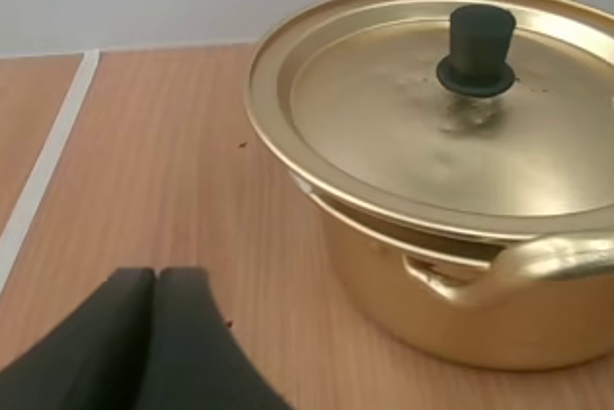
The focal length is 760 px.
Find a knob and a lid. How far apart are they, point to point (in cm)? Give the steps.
Knob: pixel (476, 71), depth ≈ 26.4 cm
Lid: pixel (480, 123), depth ≈ 25.5 cm
Difference across the image ≈ 1.8 cm
Depth difference = 26.4 - 25.5 = 0.9 cm
Total distance = sqrt(difference across the image^2 + depth difference^2) = sqrt(1.8^2 + 0.9^2) = 2.0 cm
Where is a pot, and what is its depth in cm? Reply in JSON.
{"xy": [540, 270], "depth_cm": 19.4}
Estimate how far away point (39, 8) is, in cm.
48.5
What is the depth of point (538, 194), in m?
0.226
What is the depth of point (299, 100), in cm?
28.3
